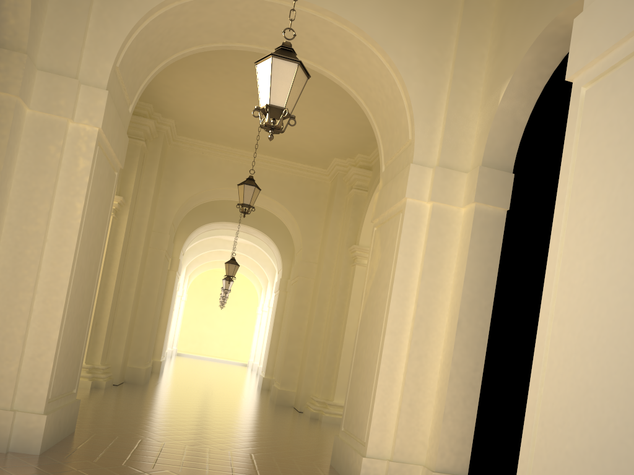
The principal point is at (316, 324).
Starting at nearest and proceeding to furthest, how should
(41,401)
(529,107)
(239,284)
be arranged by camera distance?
(41,401)
(529,107)
(239,284)

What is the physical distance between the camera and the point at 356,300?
513 inches

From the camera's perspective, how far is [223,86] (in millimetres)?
11063

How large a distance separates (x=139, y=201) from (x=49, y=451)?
341 inches

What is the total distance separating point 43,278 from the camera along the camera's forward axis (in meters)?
5.79

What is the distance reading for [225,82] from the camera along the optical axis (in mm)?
10860

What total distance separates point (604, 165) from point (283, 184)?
12463mm

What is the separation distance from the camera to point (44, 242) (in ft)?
18.9

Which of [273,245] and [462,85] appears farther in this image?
[273,245]

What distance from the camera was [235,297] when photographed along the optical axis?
41022 mm

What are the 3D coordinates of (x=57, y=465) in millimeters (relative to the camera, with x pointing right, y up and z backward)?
(-2598, -1420, -5437)

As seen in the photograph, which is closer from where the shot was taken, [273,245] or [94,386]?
[94,386]

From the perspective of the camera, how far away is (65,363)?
6282 millimetres

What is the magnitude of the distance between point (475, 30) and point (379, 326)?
386 centimetres

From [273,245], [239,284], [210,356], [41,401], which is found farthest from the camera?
[239,284]

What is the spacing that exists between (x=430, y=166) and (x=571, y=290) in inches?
153

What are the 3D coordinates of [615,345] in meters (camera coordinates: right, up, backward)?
(1.52, -0.11, -2.76)

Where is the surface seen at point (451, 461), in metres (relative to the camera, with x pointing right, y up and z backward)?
(1.53, -1.57, -6.19)

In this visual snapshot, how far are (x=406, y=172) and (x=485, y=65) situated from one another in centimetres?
165

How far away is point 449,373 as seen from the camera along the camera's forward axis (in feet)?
20.4

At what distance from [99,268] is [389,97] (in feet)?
14.5

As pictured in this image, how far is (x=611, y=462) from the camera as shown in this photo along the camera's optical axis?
8.70 ft

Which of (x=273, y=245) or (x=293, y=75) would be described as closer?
(x=293, y=75)
